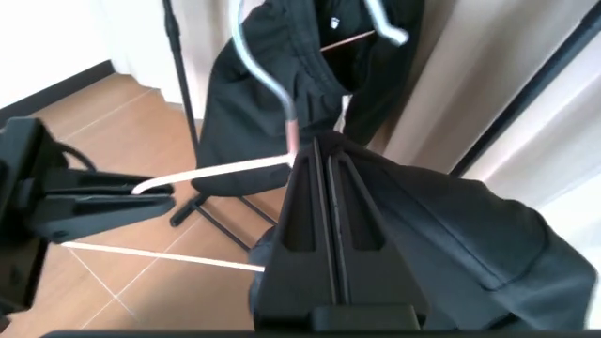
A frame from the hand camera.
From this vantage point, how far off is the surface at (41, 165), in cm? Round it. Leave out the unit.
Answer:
20
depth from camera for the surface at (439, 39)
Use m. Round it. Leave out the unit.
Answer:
0.59
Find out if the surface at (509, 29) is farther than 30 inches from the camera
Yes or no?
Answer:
No
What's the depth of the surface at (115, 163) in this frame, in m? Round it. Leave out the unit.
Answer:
1.37
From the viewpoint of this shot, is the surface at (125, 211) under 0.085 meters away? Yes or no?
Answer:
No
